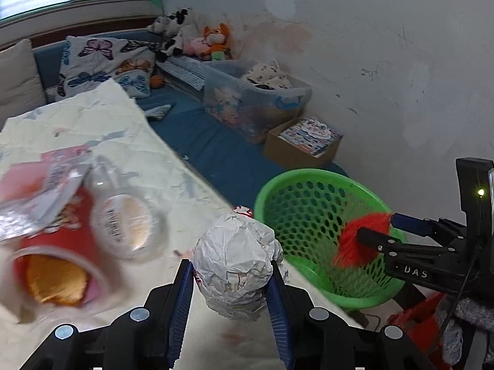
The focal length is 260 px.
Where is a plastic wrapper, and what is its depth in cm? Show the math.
Position in the image: (232, 256)
Endpoints: (200, 237), (264, 286)
Size in the image = sqrt((264 - 200)**2 + (286 - 237)**2) = 81 px
Actual size ~ 3.6 cm
Depth = focal length * actual size / size in the image = 260 * 3.6 / 81 = 11.6 cm
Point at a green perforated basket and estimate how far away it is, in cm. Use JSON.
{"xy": [306, 206], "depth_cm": 48.6}
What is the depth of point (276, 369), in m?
0.175
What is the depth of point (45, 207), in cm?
16.9
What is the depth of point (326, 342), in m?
0.061
